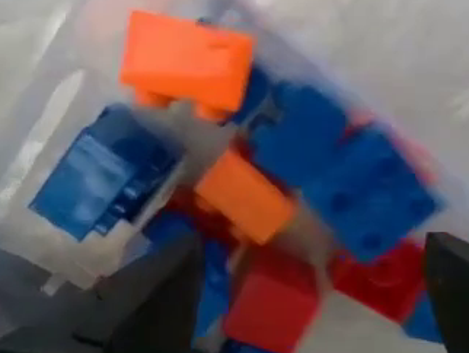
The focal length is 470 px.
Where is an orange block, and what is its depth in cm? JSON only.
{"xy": [185, 59], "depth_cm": 11.8}
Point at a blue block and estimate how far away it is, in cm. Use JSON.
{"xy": [370, 199], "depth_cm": 15.1}
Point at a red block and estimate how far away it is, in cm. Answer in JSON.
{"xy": [276, 301], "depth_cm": 17.1}
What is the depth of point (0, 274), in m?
0.20
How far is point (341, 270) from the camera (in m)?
0.19
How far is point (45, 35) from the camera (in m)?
0.18
